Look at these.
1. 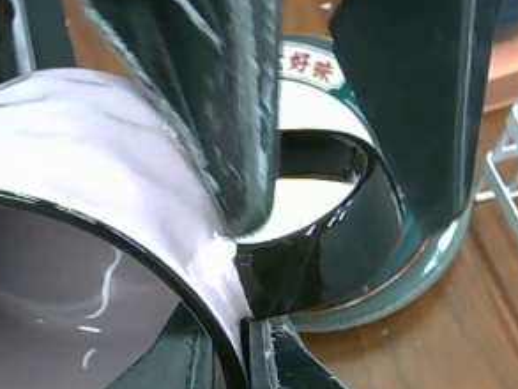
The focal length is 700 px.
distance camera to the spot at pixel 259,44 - 13.1 centimeters
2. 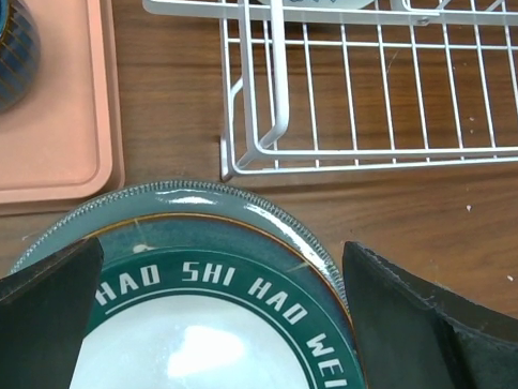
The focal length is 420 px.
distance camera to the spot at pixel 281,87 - 15.5 centimeters
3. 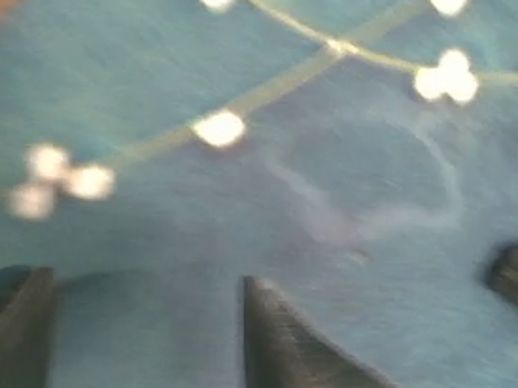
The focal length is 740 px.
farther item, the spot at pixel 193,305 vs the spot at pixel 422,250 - the spot at pixel 422,250
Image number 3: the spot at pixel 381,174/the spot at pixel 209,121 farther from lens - the spot at pixel 381,174
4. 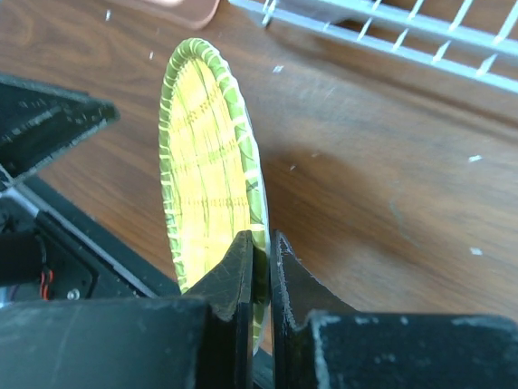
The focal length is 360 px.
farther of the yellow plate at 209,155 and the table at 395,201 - the table
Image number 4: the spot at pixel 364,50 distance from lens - 27.9 centimeters
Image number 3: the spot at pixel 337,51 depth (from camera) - 15.3 centimeters
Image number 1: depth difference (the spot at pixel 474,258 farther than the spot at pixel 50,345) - 31.1 centimeters
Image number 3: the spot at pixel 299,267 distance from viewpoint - 16.7 centimeters
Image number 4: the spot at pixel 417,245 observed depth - 26.0 centimeters
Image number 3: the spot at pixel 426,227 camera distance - 18.4 centimeters
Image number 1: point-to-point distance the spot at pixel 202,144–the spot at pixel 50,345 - 6.8 centimeters
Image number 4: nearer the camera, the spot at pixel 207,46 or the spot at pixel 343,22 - the spot at pixel 207,46
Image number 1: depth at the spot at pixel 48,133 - 12.5 centimeters
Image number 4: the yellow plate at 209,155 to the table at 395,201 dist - 15.3 centimeters
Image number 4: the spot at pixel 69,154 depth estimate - 43.3 centimeters
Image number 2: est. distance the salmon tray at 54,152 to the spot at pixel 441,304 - 23.3 centimeters
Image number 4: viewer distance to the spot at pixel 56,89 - 22.1 centimeters
